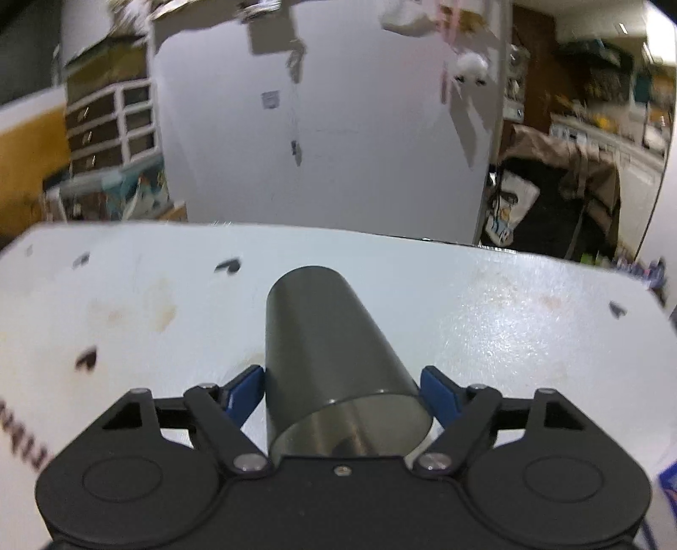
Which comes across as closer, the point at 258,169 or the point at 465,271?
the point at 465,271

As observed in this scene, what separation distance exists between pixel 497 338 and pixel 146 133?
3.869 feet

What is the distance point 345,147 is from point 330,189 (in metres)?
0.14

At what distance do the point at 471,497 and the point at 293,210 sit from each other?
103.2 centimetres

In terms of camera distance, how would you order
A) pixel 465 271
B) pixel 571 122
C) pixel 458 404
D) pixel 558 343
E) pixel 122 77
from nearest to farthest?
pixel 458 404, pixel 558 343, pixel 465 271, pixel 122 77, pixel 571 122

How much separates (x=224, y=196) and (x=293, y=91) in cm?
44.2

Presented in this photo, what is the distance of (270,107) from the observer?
31.79 inches

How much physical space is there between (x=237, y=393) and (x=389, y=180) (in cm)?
88.4

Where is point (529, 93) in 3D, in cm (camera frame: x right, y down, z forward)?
(165.3, -181.0, 205.5)

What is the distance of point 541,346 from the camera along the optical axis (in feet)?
0.72

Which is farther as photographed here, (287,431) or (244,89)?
(244,89)

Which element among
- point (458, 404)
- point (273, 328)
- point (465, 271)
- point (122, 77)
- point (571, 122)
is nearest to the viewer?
point (458, 404)

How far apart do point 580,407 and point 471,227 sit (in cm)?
84.0

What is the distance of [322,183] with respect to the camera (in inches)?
36.71

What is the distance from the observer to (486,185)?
0.84 m

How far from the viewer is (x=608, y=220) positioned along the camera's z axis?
698mm

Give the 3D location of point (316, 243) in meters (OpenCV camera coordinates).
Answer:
(-0.032, -0.056, 0.340)

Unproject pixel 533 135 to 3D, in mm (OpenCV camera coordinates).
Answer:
(516, -439, 676)

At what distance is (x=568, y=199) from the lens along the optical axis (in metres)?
0.73

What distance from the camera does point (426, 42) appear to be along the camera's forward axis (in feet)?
2.01

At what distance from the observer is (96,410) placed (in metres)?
0.17

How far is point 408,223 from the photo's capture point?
3.148 feet

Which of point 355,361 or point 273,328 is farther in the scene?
point 273,328
